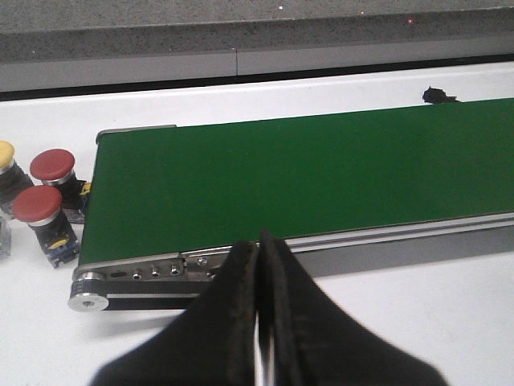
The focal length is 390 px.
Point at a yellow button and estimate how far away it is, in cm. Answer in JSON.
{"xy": [6, 148], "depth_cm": 37.2}
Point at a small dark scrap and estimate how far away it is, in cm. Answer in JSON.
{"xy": [434, 96], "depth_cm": 54.9}
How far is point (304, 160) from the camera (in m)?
0.379
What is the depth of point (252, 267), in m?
0.101
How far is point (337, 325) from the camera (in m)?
0.071
